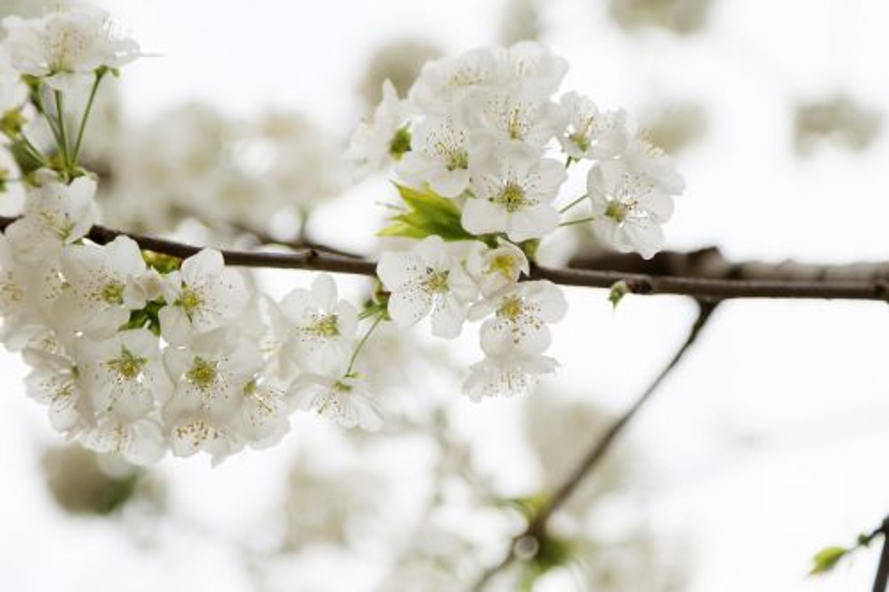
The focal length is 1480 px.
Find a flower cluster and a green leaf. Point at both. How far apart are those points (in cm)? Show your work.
Flower cluster: at (504, 200), depth ≈ 41.5 cm
Green leaf: at (425, 217), depth ≈ 45.4 cm
Offset in the image plane ≈ 2.3 cm
Depth offset = 45.4 - 41.5 = 3.9 cm
Straight-line distance = sqrt(offset in the image plane^2 + depth offset^2) = sqrt(2.3^2 + 3.9^2) = 4.5 cm
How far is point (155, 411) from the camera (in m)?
0.44
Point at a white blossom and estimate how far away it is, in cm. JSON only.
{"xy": [427, 287], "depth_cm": 42.4}
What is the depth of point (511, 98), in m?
0.43
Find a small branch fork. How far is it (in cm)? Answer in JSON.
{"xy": [592, 456], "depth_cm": 54.0}
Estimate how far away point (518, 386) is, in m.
0.44
